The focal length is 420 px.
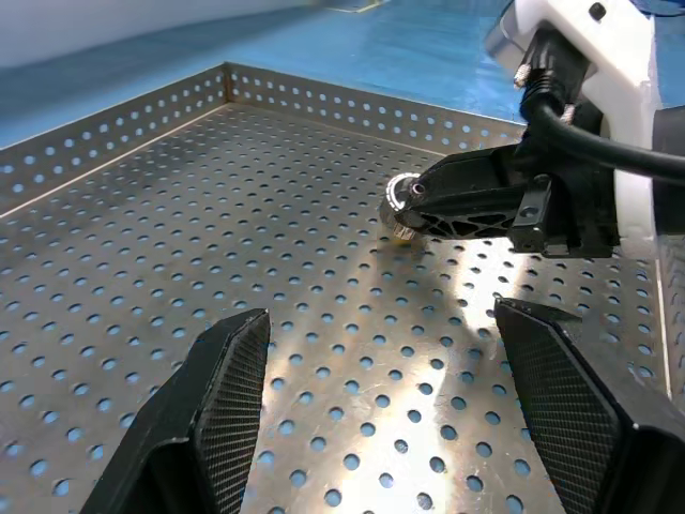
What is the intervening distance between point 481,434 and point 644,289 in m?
0.15

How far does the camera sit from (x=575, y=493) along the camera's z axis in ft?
0.23

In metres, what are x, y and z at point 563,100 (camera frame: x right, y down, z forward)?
(0.065, -0.047, 0.123)

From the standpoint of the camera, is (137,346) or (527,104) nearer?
(527,104)

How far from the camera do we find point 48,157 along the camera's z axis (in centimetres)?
29.6

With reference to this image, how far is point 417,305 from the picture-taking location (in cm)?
23.5

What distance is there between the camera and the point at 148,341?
0.21 metres

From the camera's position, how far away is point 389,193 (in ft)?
0.87

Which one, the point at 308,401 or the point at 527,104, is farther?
the point at 308,401

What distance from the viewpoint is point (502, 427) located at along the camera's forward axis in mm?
182

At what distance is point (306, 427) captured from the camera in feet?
0.59

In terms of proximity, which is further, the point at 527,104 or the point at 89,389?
the point at 89,389

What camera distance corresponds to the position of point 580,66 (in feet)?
0.42

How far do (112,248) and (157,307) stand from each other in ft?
0.21

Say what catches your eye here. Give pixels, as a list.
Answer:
- gripped roller (404, 199)

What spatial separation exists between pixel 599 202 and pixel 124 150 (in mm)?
339

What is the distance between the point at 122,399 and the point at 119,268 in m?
0.09

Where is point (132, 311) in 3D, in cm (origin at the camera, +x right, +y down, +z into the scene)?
(-11.3, 2.8, 22.6)
